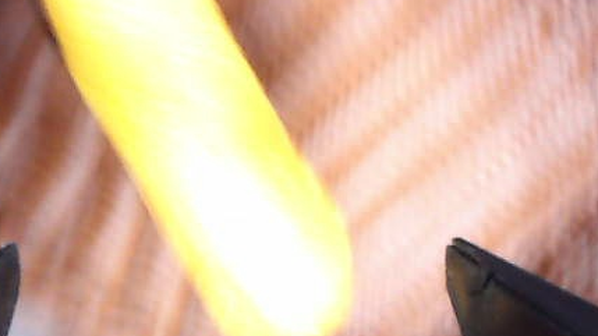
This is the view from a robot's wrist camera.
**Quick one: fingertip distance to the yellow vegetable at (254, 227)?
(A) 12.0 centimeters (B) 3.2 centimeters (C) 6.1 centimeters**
(C) 6.1 centimeters

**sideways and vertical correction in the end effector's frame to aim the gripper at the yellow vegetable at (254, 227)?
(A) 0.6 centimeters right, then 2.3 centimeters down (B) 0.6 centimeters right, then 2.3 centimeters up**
(A) 0.6 centimeters right, then 2.3 centimeters down

